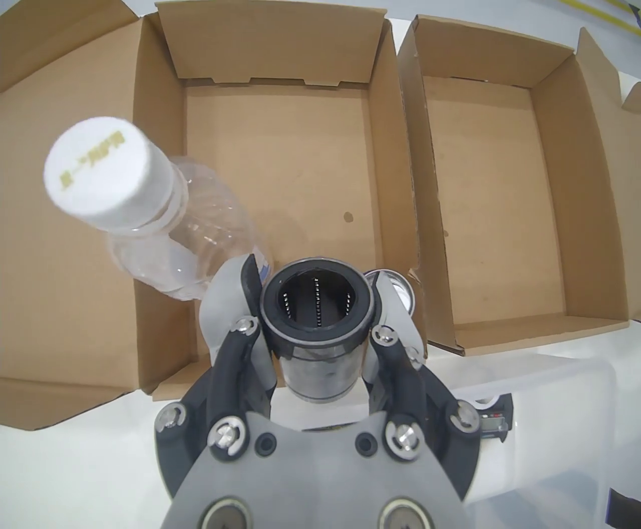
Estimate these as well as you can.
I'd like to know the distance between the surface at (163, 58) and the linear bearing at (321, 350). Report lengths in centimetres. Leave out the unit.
29.5

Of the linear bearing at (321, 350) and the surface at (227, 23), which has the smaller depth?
linear bearing at (321, 350)

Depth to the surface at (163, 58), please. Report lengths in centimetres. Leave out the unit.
20.7

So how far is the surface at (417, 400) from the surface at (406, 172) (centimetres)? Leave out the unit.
18.8

